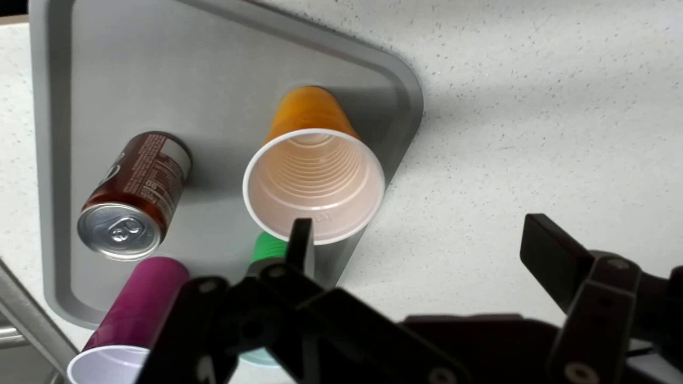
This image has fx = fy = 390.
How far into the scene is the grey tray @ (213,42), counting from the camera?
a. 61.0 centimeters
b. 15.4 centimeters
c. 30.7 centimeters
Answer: c
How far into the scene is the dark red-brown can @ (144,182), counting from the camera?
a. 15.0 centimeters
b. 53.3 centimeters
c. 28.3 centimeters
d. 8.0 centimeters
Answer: c
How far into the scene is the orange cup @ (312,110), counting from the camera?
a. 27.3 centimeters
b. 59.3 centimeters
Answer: a
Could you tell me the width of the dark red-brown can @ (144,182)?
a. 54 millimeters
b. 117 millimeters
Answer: a
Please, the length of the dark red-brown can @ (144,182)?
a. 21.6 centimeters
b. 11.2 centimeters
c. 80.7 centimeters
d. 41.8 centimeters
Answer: b
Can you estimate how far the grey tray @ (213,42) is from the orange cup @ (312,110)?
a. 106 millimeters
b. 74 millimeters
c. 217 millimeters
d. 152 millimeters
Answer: a
